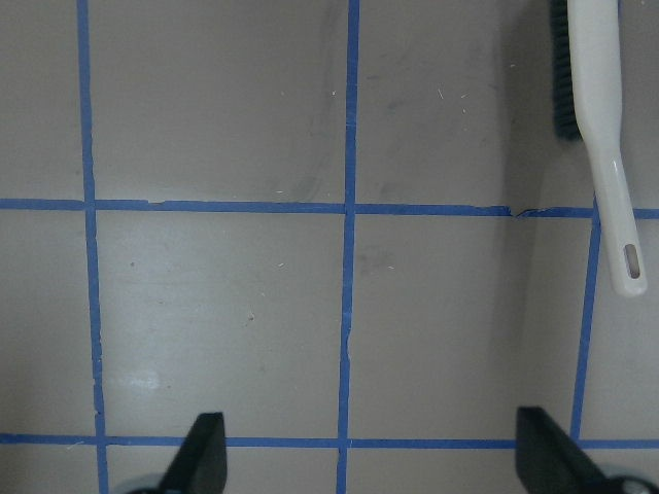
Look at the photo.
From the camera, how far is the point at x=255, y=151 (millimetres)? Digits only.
446
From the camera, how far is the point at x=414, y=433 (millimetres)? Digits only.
490
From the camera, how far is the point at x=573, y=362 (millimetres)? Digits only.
482
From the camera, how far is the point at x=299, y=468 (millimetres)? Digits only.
494
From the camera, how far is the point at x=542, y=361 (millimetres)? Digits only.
481
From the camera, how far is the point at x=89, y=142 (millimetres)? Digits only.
442
